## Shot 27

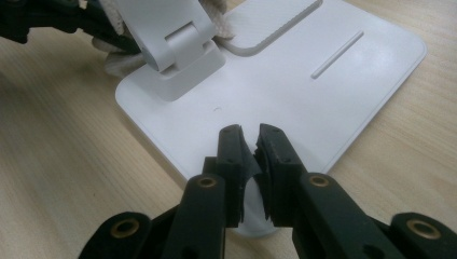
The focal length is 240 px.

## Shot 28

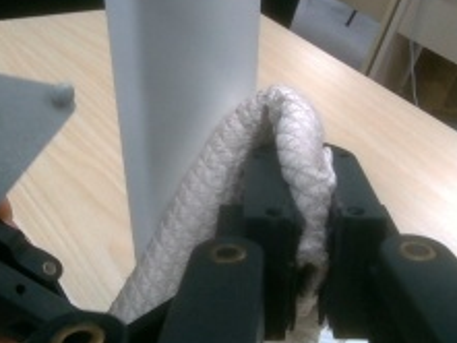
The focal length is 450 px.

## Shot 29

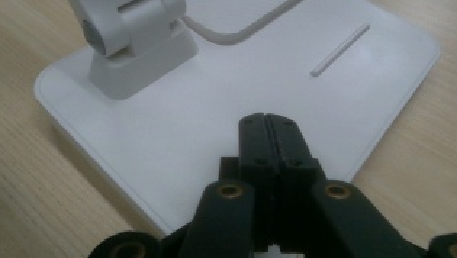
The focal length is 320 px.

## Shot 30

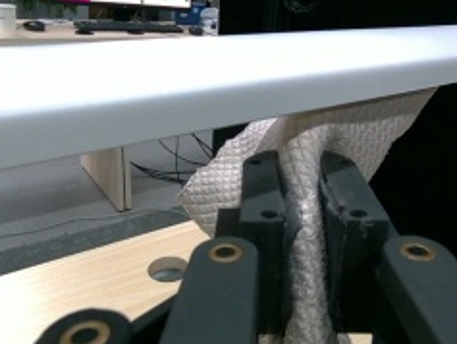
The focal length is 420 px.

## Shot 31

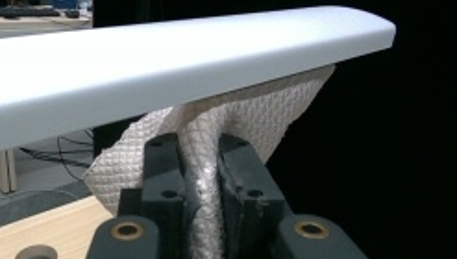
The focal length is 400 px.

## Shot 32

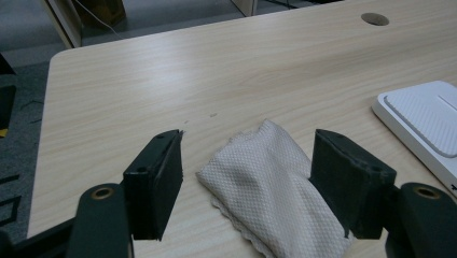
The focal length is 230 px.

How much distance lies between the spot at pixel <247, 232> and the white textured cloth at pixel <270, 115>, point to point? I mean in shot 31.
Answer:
roughly 58 millimeters
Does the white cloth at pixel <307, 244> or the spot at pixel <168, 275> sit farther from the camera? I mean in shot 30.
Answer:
the spot at pixel <168, 275>
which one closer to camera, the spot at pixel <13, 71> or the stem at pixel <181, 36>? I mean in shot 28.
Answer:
the stem at pixel <181, 36>
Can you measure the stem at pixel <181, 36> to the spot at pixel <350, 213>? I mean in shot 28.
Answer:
roughly 79 millimeters
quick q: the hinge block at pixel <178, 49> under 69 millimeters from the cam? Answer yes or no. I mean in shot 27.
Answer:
no
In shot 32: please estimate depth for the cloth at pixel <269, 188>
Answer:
roughly 197 millimeters
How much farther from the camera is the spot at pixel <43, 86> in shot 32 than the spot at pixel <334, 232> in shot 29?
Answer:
1162 millimeters
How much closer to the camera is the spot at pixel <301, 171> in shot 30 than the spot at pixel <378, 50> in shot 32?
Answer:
277 millimeters
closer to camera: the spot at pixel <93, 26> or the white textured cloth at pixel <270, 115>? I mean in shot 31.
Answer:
the white textured cloth at pixel <270, 115>
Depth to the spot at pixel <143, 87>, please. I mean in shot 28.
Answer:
roughly 136 millimeters
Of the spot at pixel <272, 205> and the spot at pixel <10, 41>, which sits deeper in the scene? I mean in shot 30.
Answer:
the spot at pixel <10, 41>
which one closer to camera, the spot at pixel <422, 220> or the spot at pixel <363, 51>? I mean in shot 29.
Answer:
the spot at pixel <422, 220>
